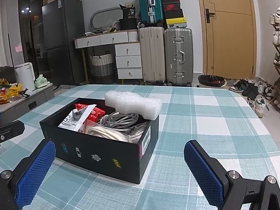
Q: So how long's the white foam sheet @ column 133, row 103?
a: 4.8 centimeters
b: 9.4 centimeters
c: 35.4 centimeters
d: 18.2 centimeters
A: b
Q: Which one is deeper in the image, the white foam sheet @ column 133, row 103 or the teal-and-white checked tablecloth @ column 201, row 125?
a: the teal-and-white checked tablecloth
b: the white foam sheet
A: a
